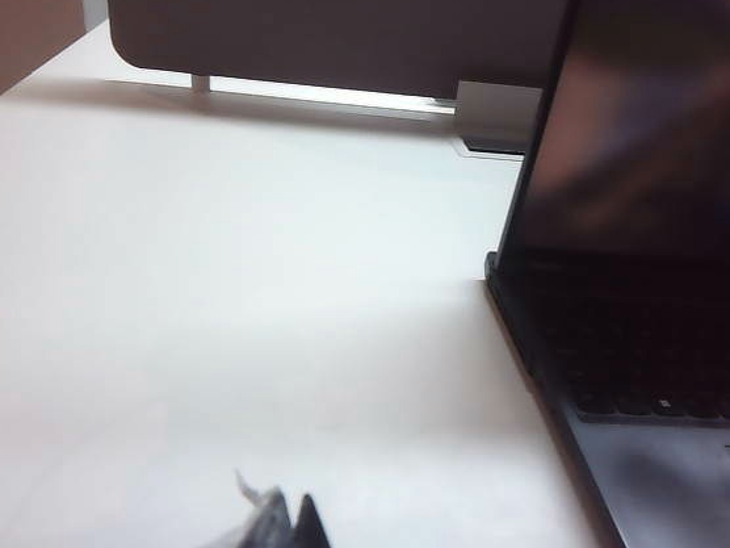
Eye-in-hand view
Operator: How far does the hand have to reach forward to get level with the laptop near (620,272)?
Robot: About 297 millimetres, forward only.
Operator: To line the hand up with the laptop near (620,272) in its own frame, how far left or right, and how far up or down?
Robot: Go 193 millimetres to the right and 116 millimetres down.
